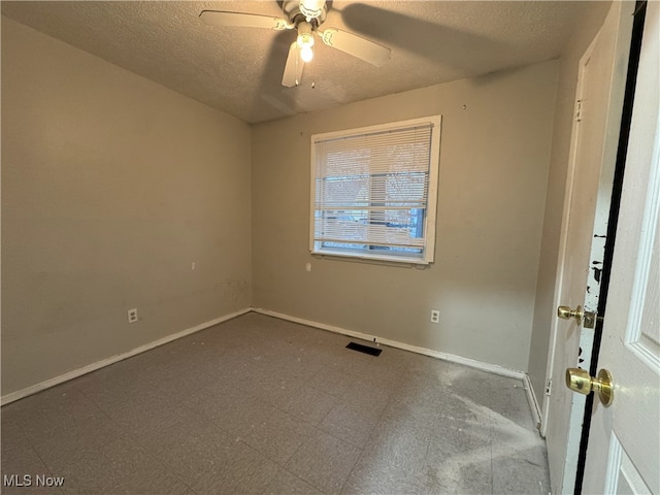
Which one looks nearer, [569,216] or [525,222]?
[569,216]

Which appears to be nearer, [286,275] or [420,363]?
[420,363]

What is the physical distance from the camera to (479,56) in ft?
5.95

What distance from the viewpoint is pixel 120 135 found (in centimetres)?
210

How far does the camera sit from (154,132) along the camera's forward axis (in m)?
2.32

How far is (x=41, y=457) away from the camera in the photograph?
131 cm

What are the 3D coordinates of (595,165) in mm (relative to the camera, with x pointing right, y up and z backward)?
(939, 290, -921)

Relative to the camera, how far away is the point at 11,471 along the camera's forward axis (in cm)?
123

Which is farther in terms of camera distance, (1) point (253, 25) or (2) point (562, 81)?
(2) point (562, 81)

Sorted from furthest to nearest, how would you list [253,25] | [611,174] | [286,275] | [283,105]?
[286,275] → [283,105] → [253,25] → [611,174]

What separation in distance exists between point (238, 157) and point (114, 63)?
128 centimetres

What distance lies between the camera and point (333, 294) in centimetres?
286

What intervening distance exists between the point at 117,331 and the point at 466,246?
3040 mm

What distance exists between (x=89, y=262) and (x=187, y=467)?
167 cm

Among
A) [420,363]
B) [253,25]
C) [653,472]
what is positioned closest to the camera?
[653,472]

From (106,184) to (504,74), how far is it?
318cm

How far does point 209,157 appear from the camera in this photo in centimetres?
279

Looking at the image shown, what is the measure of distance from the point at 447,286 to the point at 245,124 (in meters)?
2.87

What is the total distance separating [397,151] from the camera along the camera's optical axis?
240 cm

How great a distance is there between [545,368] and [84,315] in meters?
3.25

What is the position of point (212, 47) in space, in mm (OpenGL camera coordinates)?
(-804, 1371, -1788)

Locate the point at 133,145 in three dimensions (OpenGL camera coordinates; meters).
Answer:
(-1.65, 0.85, -2.19)

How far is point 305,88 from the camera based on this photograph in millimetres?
2305
